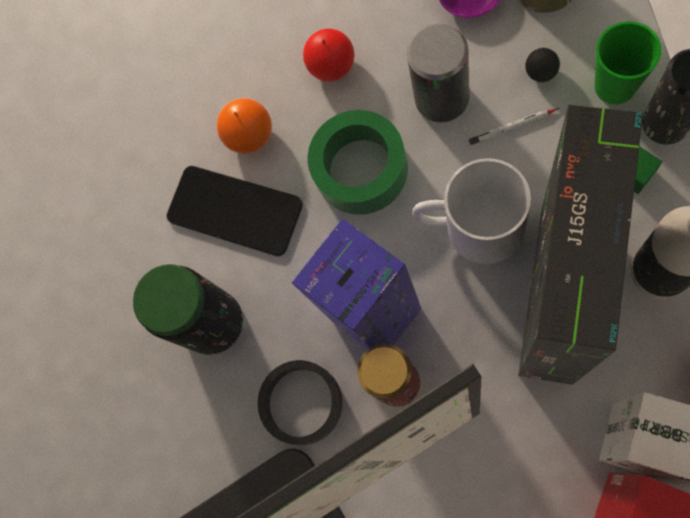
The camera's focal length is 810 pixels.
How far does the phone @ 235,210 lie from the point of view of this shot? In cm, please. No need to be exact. Its depth is about 98 centimetres.
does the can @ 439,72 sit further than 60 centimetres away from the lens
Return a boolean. true
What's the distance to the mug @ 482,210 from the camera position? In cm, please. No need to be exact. Roughly 94 centimetres.
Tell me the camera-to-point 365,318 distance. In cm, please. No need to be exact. Estimated at 71 centimetres.
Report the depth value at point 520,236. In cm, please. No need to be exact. Roughly 88 centimetres from the viewpoint.
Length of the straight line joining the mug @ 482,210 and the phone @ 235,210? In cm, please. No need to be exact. It comes to 30 centimetres.
